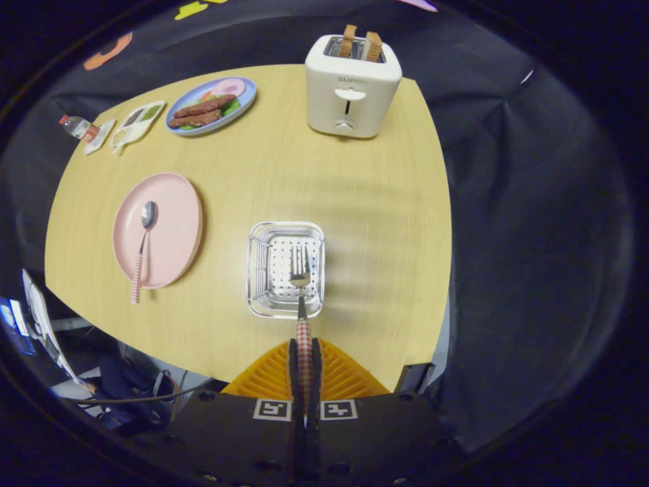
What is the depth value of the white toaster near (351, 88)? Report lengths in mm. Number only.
202
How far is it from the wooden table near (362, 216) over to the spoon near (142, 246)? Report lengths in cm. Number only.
36.1
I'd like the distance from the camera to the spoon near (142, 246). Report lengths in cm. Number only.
26.6
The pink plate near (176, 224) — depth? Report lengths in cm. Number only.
28.7
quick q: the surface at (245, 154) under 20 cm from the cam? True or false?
false
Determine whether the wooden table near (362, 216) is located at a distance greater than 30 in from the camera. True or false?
false
